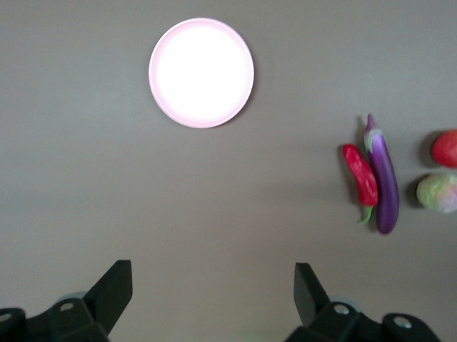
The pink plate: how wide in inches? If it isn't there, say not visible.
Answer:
7.9
